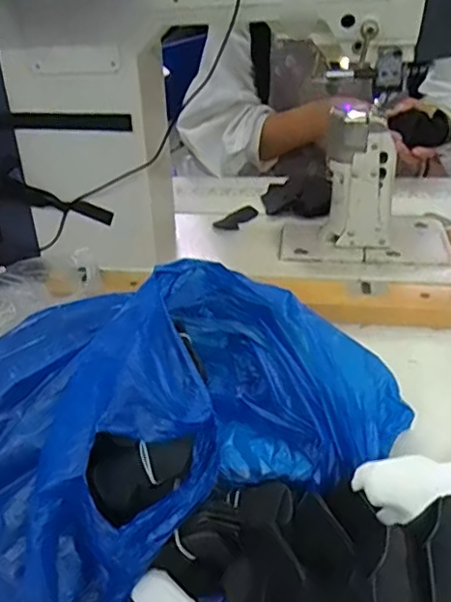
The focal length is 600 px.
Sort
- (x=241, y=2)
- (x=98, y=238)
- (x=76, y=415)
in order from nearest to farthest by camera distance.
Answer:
(x=76, y=415) → (x=241, y=2) → (x=98, y=238)

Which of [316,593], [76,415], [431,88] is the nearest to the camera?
[316,593]

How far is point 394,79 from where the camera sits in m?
0.616

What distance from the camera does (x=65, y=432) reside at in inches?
19.34

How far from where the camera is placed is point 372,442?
1.732 feet

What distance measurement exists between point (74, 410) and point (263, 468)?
0.178 metres

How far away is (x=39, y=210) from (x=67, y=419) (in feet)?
1.048

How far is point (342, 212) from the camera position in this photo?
73.9 centimetres

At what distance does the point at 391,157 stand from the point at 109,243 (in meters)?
0.350

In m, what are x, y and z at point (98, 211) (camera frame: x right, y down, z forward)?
(-0.154, -0.109, 0.712)

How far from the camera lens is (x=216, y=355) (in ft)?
2.094

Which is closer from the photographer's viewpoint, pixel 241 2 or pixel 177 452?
pixel 177 452

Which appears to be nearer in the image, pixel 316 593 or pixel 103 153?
pixel 316 593

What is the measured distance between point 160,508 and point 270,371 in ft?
0.605

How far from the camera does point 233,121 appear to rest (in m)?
1.003

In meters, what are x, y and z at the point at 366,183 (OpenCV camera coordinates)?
(0.164, -0.139, 0.709)

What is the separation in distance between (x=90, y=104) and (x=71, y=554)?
452 millimetres

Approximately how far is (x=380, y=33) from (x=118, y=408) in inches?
16.91

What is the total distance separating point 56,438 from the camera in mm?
495

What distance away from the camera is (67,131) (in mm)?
654

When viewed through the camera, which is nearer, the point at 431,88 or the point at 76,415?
the point at 76,415

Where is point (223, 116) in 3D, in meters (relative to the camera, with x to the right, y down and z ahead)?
(-0.004, -0.316, 1.009)

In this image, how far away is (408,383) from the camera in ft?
2.033
